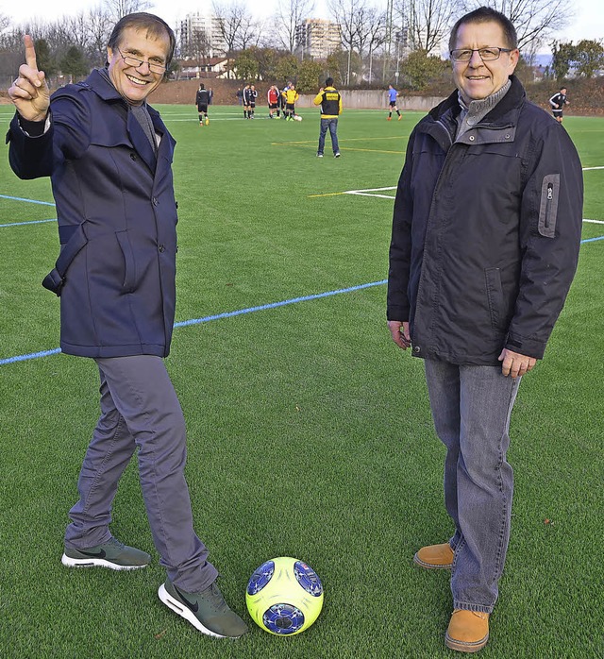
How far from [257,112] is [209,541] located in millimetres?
49556

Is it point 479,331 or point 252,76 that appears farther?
point 252,76

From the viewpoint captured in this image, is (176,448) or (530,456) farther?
(530,456)

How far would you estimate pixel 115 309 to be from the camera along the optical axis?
2432 mm

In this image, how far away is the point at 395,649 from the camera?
256 centimetres

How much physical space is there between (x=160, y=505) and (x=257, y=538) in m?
0.80

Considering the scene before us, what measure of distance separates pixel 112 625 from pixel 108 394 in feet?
2.86

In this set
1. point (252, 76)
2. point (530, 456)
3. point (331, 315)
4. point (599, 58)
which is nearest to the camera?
point (530, 456)

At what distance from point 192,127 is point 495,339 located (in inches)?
1208

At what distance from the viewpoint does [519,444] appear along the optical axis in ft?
13.2

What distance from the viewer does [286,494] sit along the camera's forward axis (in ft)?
11.7

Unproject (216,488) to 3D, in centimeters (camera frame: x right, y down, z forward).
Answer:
(-44, 81, 360)

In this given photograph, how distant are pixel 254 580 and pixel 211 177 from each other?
13735 mm

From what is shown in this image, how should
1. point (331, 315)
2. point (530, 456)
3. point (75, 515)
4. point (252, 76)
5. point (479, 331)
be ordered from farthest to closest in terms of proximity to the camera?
point (252, 76)
point (331, 315)
point (530, 456)
point (75, 515)
point (479, 331)

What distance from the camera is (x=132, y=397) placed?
8.08 ft

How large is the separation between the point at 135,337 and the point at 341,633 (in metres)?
1.34

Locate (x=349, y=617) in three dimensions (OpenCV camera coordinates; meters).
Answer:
(0.18, 1.11, 2.72)

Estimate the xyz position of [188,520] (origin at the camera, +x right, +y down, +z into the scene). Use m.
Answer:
(-0.42, 0.70, 2.59)

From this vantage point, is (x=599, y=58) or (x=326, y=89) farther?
(x=599, y=58)

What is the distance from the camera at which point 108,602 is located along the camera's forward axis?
279 centimetres

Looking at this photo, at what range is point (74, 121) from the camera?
7.42ft

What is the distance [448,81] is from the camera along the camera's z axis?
65500mm

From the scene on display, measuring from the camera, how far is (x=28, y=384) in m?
4.78
